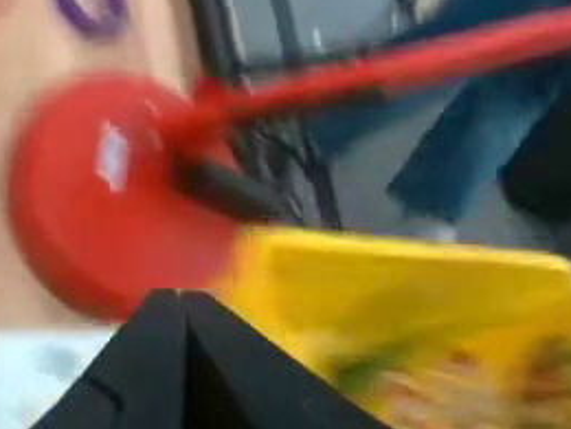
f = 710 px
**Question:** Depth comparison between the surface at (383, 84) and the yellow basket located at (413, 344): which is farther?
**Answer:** the surface at (383, 84)

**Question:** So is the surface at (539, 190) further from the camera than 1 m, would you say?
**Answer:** yes

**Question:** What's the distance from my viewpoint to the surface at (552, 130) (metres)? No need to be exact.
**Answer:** approximately 2.31 m

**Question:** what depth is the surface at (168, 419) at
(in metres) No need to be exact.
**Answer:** approximately 0.07 m

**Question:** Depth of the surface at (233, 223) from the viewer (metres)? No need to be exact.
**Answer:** approximately 0.41 m

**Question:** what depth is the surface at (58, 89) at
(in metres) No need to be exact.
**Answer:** approximately 0.37 m

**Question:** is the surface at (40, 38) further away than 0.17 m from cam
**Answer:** yes

